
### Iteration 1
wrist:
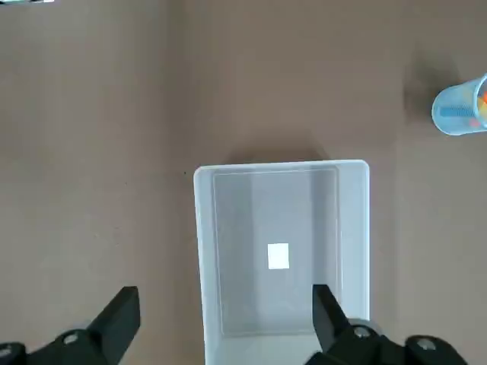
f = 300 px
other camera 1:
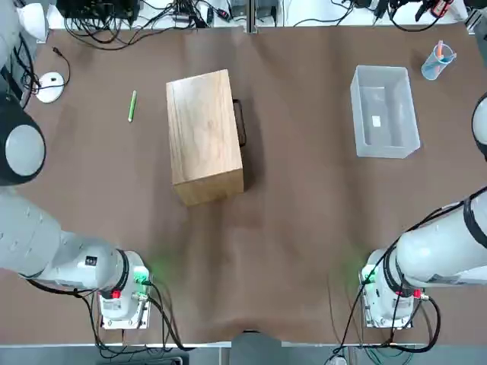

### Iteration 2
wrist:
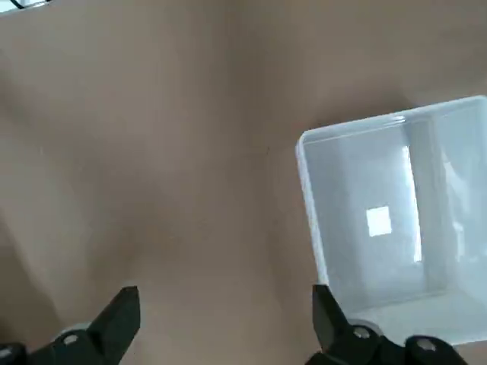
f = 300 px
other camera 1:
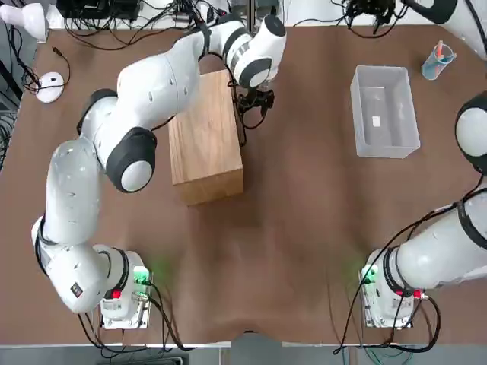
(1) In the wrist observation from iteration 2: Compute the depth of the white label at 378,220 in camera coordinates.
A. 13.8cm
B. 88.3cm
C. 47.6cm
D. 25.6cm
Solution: C
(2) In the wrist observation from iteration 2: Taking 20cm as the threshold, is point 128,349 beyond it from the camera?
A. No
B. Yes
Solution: B
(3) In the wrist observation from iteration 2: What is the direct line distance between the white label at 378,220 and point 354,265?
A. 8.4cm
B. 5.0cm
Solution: A
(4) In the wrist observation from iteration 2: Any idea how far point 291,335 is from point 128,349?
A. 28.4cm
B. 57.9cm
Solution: A
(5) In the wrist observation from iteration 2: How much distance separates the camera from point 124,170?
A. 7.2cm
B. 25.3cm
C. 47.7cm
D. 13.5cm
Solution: C
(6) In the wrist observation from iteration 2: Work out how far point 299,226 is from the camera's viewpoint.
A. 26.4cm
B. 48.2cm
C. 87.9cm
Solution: B
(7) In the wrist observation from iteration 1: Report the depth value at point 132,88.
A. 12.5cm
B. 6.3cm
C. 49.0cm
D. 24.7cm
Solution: C
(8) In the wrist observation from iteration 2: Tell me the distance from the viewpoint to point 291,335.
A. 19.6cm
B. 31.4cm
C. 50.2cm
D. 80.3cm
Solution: C
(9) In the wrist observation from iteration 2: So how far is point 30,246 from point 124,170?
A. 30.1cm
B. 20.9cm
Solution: B
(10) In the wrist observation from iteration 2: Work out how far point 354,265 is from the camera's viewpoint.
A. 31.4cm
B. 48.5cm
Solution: B
